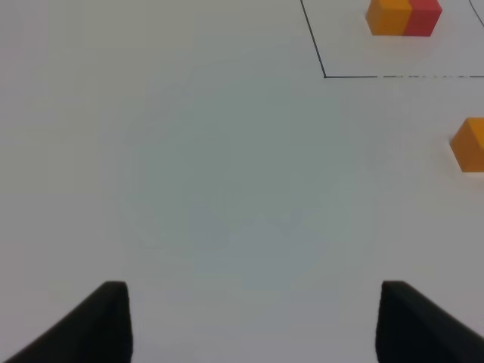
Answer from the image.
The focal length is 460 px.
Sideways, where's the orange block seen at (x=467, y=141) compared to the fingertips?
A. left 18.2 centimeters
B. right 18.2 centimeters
B
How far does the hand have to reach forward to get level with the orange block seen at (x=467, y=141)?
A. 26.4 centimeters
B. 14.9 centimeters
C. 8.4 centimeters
A
